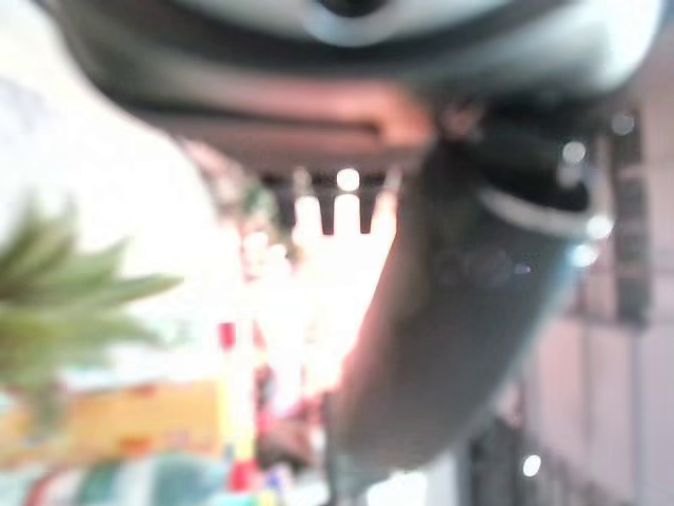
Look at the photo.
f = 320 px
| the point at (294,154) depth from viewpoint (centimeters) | 6.2 |
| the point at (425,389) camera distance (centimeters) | 6.4 |
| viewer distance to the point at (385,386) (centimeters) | 6.8 |
